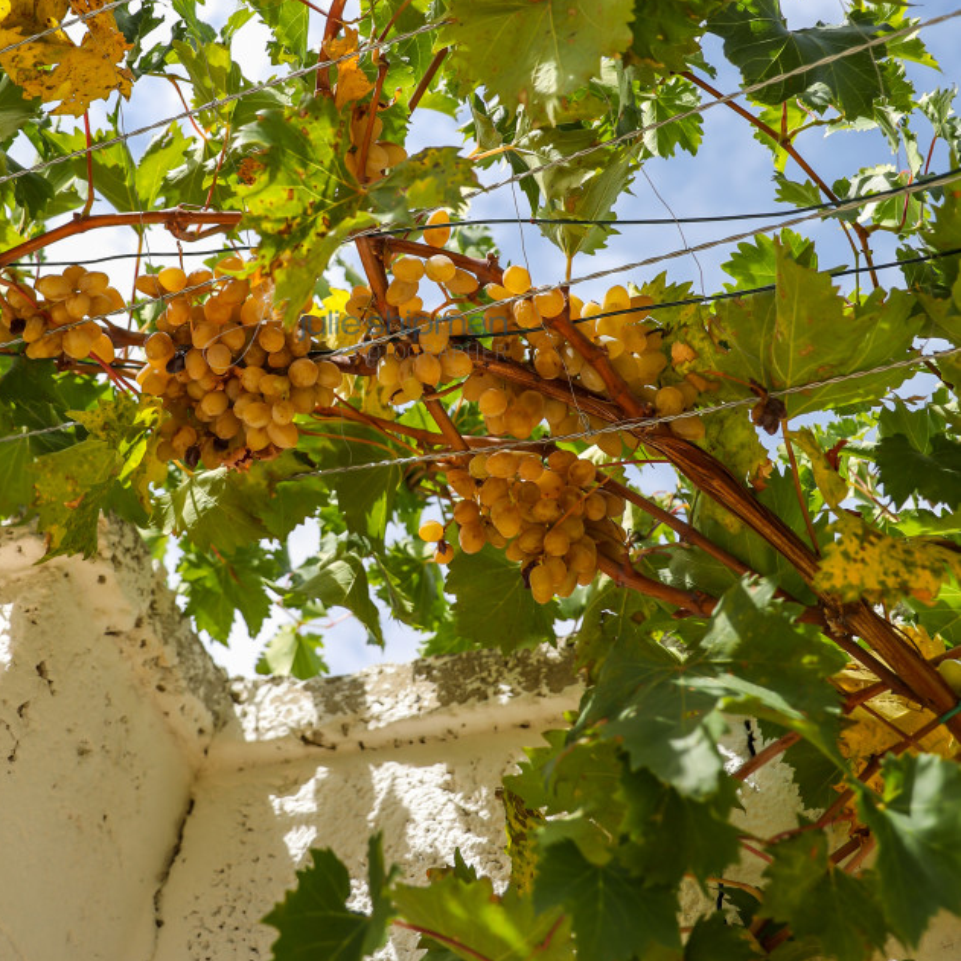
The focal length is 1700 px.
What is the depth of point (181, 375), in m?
1.015
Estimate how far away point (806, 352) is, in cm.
96.1
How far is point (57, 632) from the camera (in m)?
1.278
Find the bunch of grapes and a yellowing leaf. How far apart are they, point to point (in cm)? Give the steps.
Bunch of grapes: at (612, 337), depth ≈ 101.7 cm
Yellowing leaf: at (49, 44), depth ≈ 110.2 cm
Difference across the image ≈ 39.9 cm
Depth difference = 110.2 - 101.7 = 8.5 cm
Total distance = √(difference across the image² + depth difference²) = √(39.9² + 8.5²) = 40.8 cm
